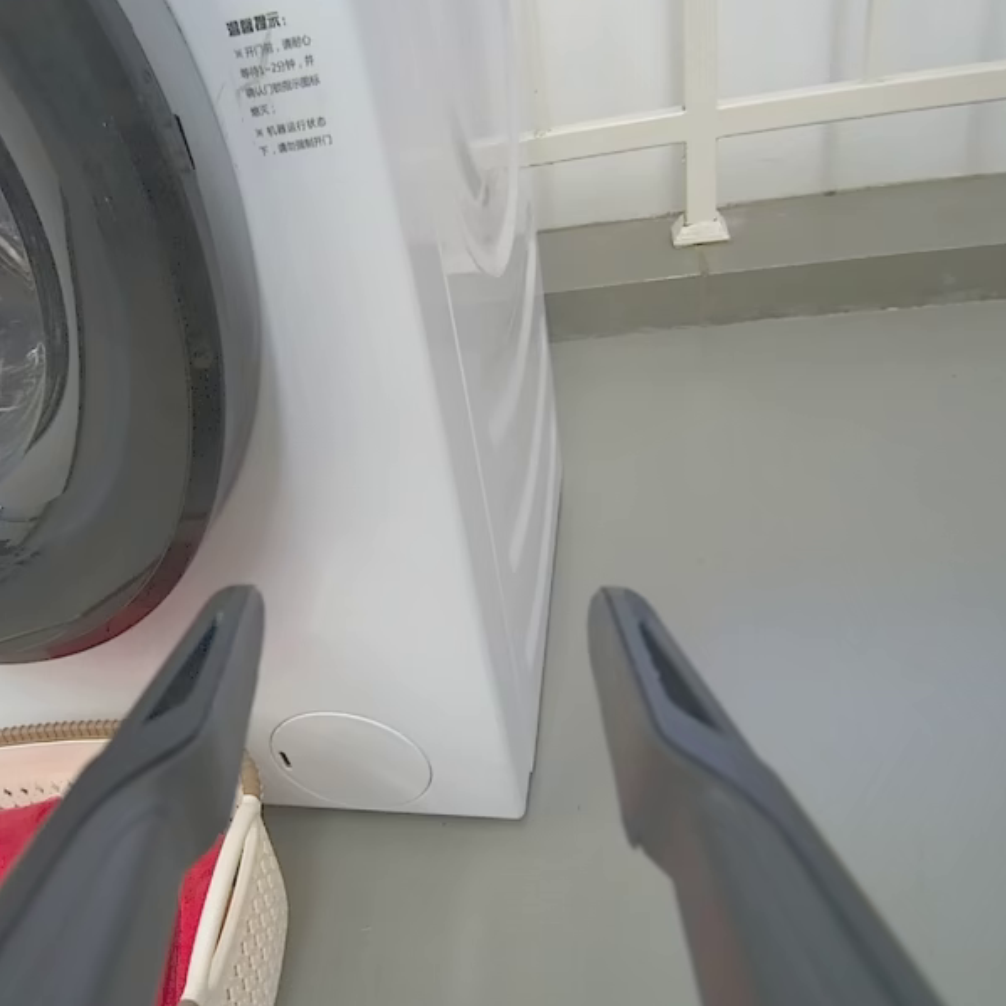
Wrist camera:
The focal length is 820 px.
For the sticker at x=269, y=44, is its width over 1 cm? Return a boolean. true
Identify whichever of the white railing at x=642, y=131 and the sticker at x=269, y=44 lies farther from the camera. white railing
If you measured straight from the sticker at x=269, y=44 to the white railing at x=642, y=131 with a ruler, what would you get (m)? 0.873
